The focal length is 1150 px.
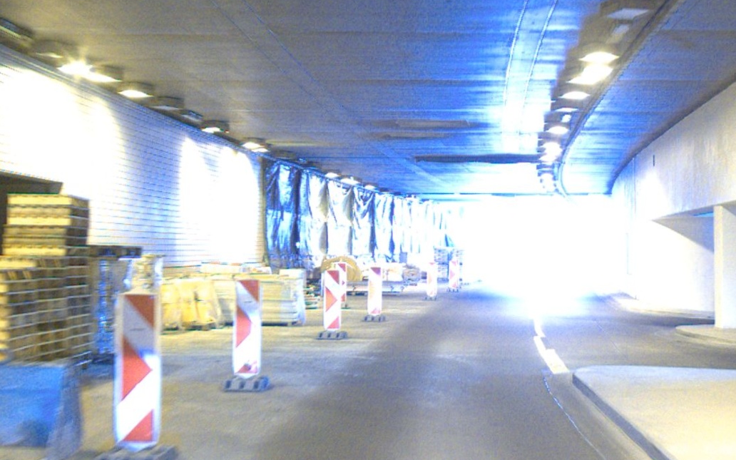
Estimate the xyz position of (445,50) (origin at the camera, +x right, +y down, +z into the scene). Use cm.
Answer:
(118, -262, 1761)

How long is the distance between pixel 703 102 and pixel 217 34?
35.9 feet

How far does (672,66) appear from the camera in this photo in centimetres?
1878

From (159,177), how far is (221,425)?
16.1 meters

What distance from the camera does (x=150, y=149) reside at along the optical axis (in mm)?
25077

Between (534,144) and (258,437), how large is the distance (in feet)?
79.9

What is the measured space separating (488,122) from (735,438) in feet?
62.6

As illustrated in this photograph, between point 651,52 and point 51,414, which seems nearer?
point 51,414

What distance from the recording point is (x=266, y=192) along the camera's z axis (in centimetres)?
3642

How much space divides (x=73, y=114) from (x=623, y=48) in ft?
31.6

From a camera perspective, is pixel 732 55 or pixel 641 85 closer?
pixel 732 55

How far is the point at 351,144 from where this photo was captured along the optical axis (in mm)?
33554

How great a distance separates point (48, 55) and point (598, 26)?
8273 millimetres

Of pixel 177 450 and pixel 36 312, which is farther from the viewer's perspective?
pixel 36 312

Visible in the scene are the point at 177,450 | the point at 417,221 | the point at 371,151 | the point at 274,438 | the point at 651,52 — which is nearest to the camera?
the point at 177,450

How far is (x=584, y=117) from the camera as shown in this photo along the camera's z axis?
24.8m

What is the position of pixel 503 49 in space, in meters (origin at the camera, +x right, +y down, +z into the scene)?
(2.06, -2.62, 17.50)

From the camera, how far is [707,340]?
2043 centimetres

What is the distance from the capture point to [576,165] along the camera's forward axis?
1597 inches

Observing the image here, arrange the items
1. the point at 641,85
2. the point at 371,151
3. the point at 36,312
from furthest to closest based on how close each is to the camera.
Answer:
the point at 371,151 → the point at 641,85 → the point at 36,312

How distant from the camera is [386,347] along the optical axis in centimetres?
1864

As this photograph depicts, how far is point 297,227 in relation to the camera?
4158 cm

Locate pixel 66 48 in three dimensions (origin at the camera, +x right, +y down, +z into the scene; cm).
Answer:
(-453, -260, 1756)
